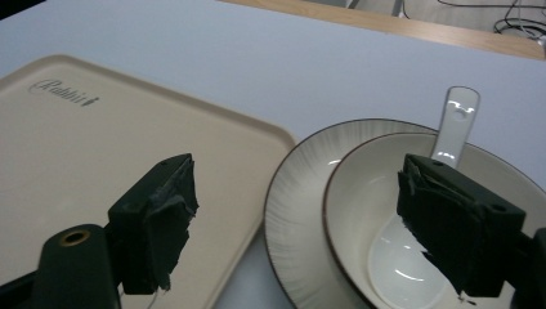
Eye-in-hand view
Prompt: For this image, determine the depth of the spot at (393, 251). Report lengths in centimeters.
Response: 17.7 centimeters

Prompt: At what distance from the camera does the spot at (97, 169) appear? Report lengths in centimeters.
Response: 25.8 centimeters

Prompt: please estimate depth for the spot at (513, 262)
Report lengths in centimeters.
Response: 6.5 centimeters

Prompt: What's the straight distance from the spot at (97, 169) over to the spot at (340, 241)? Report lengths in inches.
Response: 8.9 inches

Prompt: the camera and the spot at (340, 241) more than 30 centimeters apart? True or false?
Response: false

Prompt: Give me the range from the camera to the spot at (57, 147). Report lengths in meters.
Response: 0.277 meters

